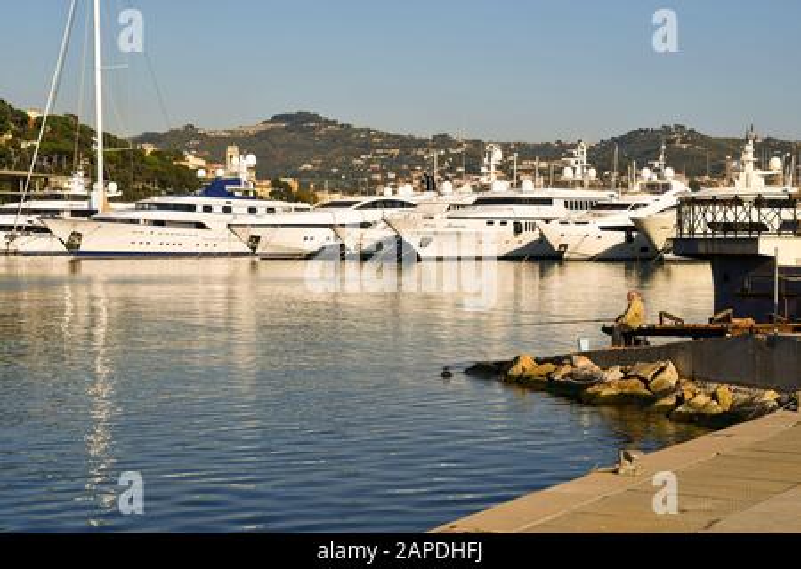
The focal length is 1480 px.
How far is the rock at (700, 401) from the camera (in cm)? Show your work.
Endpoints: (690, 408), (708, 395)
Actual span ≈ 33.3 cm
Span in the image = √((708 − 690)² + (408 − 395)²) = 22 px
Distance = focal length × actual span / span in the image = 1480 × 33.3 / 22 = 2240.2 cm
